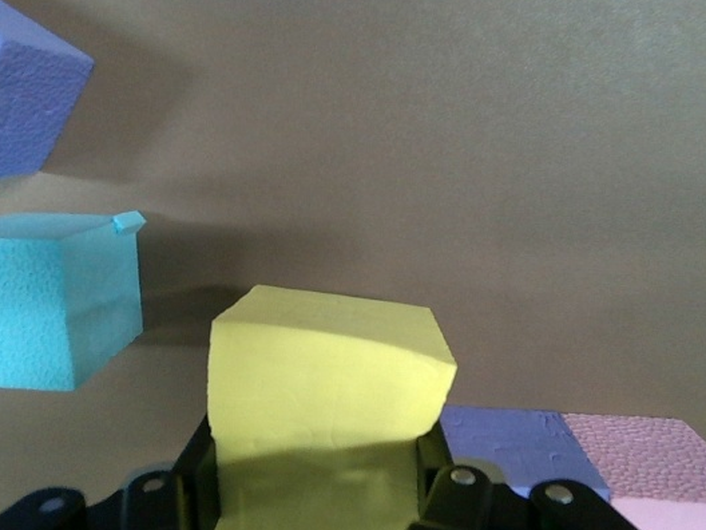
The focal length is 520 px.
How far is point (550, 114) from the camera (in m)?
0.225
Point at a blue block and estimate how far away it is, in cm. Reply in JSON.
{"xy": [34, 304], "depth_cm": 18.8}
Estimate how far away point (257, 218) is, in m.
0.241
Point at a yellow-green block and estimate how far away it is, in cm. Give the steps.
Position in the image: (328, 384)
Edge pixels: (209, 409), (414, 437)
Apparent size = √((414 − 209)² + (437 − 409)²) = 207 px
Real size ≈ 5.3 cm
Depth = focal length × real size / apparent size = 520 × 5.3 / 207 = 13.3 cm
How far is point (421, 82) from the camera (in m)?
0.225
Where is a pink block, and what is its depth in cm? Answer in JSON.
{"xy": [675, 489], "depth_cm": 20.1}
